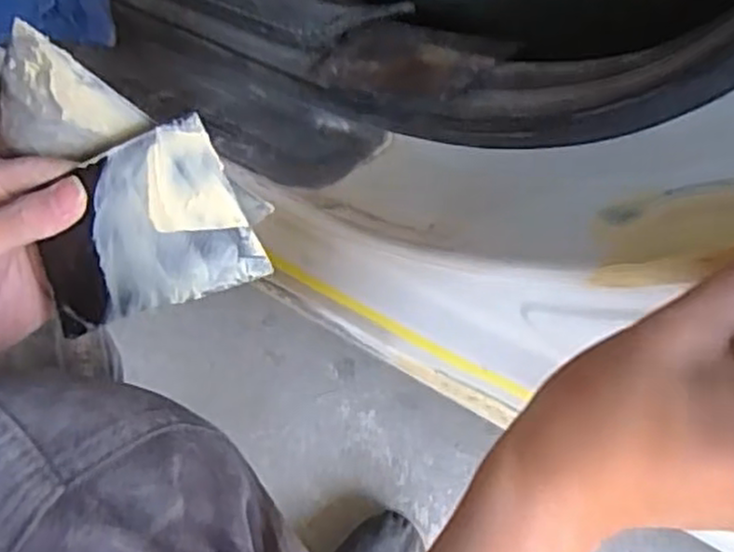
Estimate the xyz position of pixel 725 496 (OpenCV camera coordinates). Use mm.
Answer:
(114, 70, 234)

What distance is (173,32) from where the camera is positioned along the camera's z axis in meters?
0.55

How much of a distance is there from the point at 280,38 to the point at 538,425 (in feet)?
1.19

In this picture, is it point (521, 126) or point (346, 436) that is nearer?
point (521, 126)

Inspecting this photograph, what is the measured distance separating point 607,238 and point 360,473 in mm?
432

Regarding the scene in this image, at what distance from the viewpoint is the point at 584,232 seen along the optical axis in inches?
15.74

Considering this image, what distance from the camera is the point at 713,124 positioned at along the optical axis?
1.160 ft

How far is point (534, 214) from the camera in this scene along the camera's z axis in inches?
17.02

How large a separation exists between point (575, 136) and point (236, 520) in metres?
0.27

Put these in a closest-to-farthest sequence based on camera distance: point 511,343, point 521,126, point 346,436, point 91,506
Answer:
point 91,506 < point 521,126 < point 511,343 < point 346,436

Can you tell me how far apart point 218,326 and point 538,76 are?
1.618 ft

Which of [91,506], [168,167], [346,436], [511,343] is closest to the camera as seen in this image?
[91,506]

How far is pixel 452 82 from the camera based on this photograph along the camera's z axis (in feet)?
1.53

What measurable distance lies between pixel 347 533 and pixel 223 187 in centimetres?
48.6

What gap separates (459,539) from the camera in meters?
0.26

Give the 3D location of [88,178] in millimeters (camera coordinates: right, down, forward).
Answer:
(-127, -44, 336)

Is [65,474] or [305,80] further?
[305,80]

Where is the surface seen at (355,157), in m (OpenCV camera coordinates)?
(-0.008, -0.083, 0.513)

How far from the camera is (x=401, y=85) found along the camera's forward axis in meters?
0.48

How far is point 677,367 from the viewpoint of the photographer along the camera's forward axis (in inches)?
9.54

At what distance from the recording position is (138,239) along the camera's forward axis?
0.34m

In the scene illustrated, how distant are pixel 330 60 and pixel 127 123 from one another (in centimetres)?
21.0

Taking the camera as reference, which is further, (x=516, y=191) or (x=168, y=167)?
(x=516, y=191)
